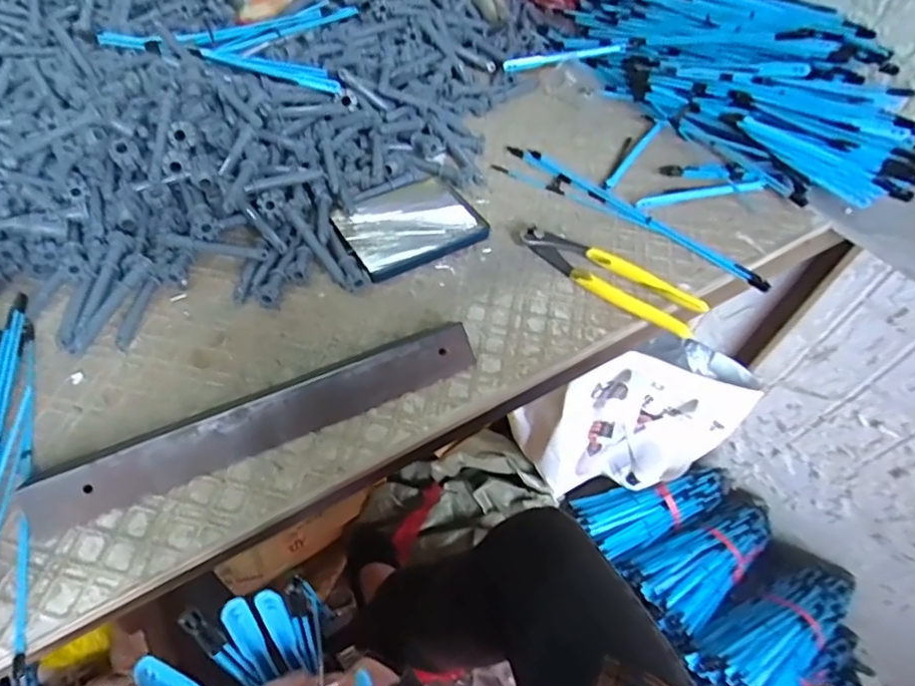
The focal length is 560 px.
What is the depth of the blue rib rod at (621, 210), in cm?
55.4
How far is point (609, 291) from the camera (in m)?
0.484
